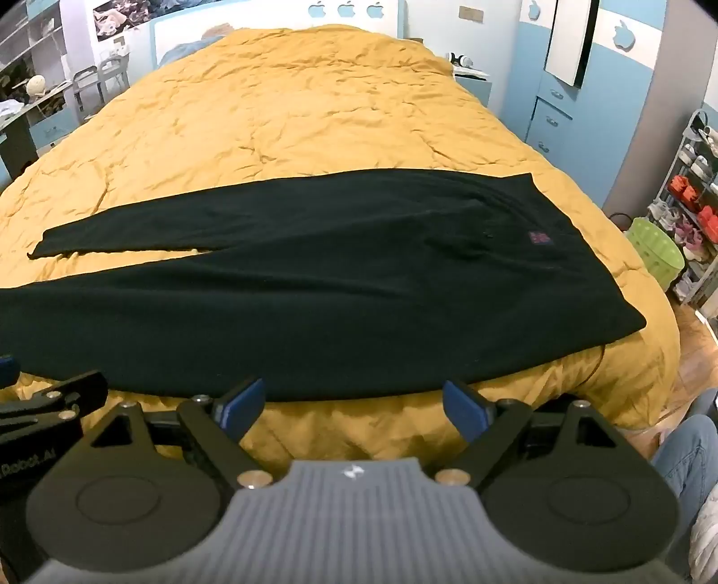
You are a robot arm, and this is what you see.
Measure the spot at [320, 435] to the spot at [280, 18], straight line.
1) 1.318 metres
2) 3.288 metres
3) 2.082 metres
3)

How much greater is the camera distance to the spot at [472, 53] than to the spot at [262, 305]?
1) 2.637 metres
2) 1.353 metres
2)

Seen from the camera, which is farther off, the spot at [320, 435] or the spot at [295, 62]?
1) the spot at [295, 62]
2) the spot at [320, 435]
1)

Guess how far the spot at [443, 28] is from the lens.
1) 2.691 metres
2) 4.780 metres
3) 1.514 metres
3)

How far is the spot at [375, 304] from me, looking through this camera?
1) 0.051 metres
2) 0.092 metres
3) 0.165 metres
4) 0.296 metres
4)

